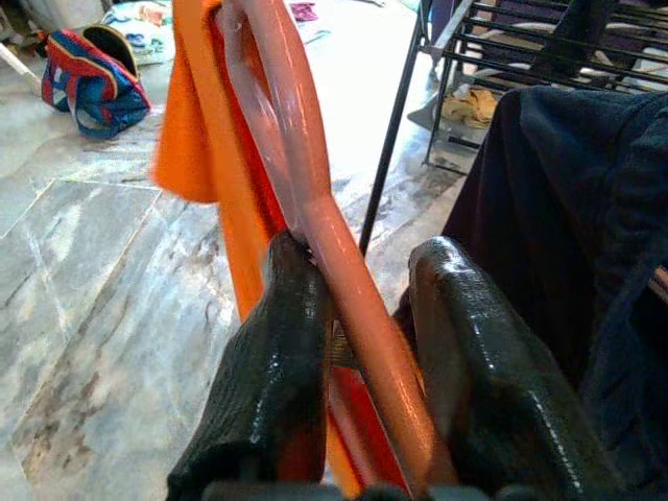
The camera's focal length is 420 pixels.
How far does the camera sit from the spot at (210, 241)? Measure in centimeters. 104.0
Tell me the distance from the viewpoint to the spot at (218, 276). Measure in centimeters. 97.5
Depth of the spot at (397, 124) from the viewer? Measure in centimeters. 67.3
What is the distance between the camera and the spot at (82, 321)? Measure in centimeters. 88.3
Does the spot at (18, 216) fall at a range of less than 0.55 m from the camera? No.
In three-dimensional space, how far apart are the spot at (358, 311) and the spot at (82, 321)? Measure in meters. 0.977
